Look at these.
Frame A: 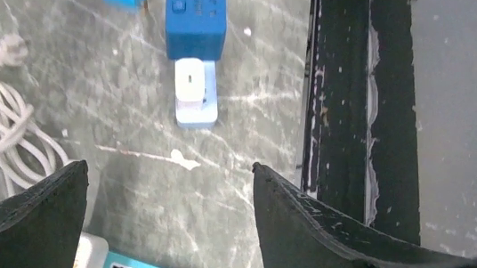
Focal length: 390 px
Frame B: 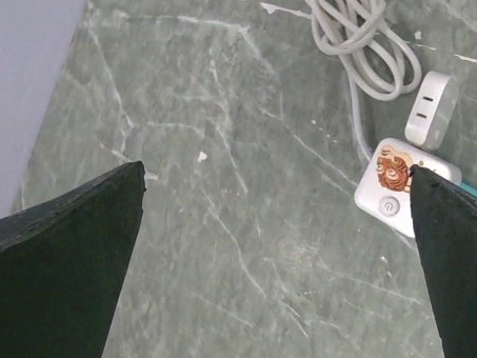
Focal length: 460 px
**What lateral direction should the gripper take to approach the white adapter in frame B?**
right

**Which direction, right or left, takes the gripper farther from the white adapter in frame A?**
right

